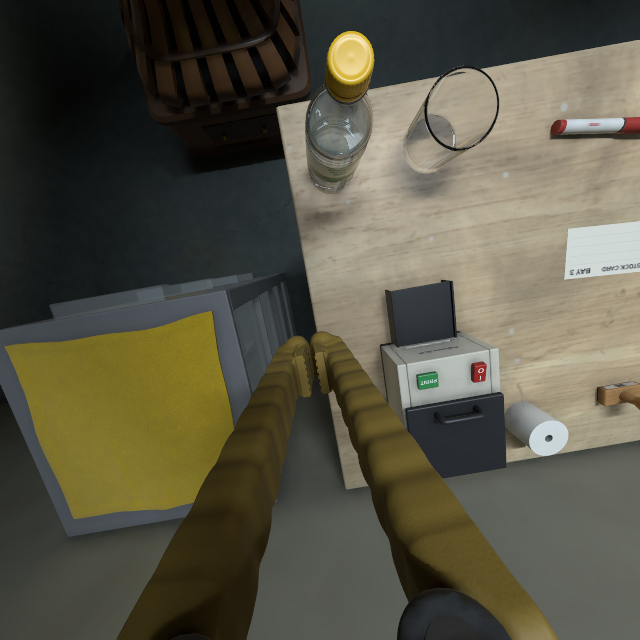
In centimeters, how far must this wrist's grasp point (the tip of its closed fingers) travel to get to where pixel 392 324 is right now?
21.5

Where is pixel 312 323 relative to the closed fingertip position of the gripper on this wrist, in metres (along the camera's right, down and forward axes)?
(-0.030, -0.016, 1.099)

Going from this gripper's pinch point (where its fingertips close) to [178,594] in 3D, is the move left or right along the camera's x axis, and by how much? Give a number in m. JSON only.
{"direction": "left", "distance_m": 0.024}

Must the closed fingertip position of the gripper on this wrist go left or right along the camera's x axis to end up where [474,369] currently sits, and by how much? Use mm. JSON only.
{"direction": "right", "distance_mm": 198}

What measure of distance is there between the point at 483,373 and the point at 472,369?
0.014 m

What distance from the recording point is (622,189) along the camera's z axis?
15.81 inches

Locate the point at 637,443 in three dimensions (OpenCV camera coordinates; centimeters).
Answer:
(56.5, 22.0, 48.7)

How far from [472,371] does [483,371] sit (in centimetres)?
1.2

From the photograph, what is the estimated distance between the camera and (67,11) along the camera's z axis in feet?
3.477

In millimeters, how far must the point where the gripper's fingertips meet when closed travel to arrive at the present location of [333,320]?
203

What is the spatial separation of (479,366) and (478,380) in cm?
2.1

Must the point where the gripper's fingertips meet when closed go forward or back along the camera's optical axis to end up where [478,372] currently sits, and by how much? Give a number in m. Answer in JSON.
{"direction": "forward", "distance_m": 0.109}

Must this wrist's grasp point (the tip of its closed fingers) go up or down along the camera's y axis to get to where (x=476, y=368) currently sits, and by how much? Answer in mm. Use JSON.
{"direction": "down", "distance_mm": 27}

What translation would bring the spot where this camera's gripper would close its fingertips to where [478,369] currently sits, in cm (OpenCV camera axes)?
(20.3, 2.9, 10.7)

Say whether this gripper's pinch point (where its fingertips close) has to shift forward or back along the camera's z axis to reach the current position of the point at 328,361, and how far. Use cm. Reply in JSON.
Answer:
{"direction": "back", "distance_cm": 4.4}

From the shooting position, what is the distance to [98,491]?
47.7 centimetres

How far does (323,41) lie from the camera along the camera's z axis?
1100 millimetres

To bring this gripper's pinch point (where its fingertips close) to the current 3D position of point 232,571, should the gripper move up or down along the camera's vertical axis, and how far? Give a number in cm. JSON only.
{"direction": "down", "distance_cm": 2.9}

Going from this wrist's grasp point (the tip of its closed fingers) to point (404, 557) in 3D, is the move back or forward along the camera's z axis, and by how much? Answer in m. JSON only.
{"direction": "back", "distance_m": 0.168}

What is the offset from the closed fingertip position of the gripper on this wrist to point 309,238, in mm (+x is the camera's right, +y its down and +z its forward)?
(-9, -153, 173)
